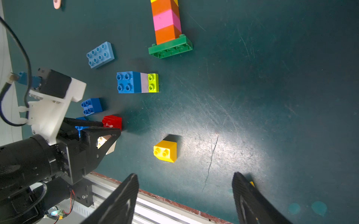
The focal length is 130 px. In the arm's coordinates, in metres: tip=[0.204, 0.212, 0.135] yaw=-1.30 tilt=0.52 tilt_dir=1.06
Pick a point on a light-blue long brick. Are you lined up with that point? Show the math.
Light-blue long brick: pixel (100, 54)
Spot straight below the gripper: (210, 134)
Offset right in the picture ~ -0.229 m
Offset up in the picture ~ 0.138 m
Picture right, in the arm's axes = (cos(yaw), sin(yaw)) = (cos(-1.30), sin(-1.30)) = (0.267, -0.964)
Picture up, in the arm's axes = (-sin(yaw), cos(yaw)) = (0.964, 0.267)
Move = offset right * picture right + offset up * picture up = -0.229 * (0.267, -0.964) + 0.138 * (0.964, 0.267) = (0.072, 0.258) m
Target = tip + move = (0.204, 0.212) + (0.072, 0.258) = (0.276, 0.470) m
Length of the move = sqrt(0.072**2 + 0.258**2) = 0.268 m
Lined up (within 0.02 m)? 0.268 >= 0.02, so no
